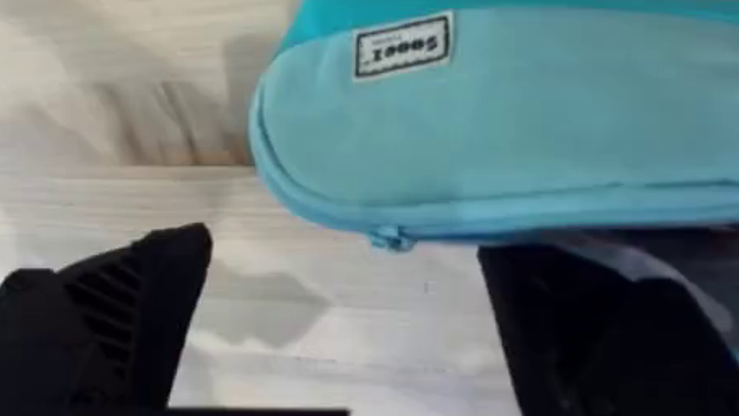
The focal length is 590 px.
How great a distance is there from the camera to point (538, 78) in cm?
17.4

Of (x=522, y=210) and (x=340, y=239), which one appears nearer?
(x=522, y=210)

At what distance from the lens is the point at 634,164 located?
0.156 meters

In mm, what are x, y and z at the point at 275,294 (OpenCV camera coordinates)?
(-54, 50, 340)

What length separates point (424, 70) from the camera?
18.8 cm

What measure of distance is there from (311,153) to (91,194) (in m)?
0.188

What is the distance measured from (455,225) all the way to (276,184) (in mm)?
60

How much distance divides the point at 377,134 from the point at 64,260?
265 mm

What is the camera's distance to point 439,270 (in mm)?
306

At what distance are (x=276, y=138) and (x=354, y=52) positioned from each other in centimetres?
3.9

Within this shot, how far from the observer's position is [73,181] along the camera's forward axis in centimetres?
31.7

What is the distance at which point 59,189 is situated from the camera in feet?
1.062

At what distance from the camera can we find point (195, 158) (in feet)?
0.959

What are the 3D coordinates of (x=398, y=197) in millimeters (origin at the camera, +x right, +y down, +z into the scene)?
(8, -3, 172)

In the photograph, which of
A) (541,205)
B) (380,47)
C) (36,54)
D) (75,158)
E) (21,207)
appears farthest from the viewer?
(21,207)

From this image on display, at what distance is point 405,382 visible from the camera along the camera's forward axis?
36.3 cm

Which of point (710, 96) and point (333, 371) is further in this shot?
point (333, 371)

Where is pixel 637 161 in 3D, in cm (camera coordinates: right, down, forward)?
(6.9, -1.2, 15.7)

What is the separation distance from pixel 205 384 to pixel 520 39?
32.4 centimetres

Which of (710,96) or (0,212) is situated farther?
(0,212)

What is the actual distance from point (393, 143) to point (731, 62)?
9.4 cm

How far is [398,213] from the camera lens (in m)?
0.170

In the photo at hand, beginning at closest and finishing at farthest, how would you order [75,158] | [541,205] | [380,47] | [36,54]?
[541,205] < [380,47] < [36,54] < [75,158]
